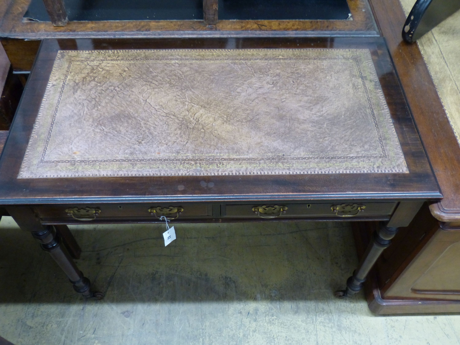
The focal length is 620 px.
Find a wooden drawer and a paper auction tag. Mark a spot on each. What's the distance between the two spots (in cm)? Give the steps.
Wooden drawer: pixel (121, 211), depth ≈ 157.2 cm
Paper auction tag: pixel (168, 232), depth ≈ 161.1 cm
Difference in the image plane ≈ 12.8 cm
Depth difference = 161.1 − 157.2 = 3.9 cm
Total distance = √(difference in the image plane² + depth difference²) = √(12.8² + 3.9²) = 13.4 cm
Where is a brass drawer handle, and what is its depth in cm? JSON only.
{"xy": [83, 213], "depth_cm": 155.5}
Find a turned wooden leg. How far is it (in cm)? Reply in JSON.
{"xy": [53, 248], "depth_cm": 169.6}
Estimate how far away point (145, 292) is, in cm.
202.4
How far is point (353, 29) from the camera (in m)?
1.832
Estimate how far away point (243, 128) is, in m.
1.603
